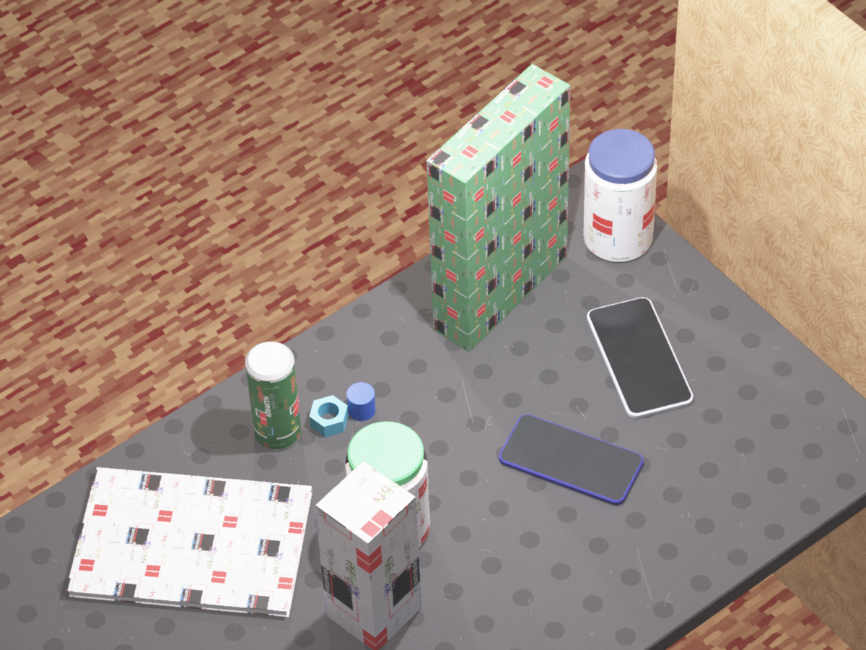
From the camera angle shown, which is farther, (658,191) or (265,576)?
(658,191)

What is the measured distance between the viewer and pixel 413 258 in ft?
13.869

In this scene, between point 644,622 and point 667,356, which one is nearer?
point 644,622

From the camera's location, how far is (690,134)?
340.4 cm

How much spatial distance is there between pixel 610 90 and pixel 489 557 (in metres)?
1.620

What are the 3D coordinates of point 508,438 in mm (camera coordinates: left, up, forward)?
(-84, -126, 3055)

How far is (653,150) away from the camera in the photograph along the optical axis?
10.270 ft

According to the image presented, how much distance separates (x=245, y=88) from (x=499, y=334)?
4.647 ft

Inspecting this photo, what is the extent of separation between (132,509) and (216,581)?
13.5cm

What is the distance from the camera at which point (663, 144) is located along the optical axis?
436.2 cm

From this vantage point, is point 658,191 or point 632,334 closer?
point 632,334

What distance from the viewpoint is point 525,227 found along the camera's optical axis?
10.156 feet

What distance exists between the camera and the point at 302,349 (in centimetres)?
315.2

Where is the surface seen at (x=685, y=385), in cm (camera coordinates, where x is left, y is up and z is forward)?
(-28.4, -6.8, 309.5)

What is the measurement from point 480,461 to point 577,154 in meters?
1.385

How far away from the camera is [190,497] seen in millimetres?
3012

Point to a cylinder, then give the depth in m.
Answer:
[361,401], 3.064 m

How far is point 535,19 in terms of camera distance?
4.546 m
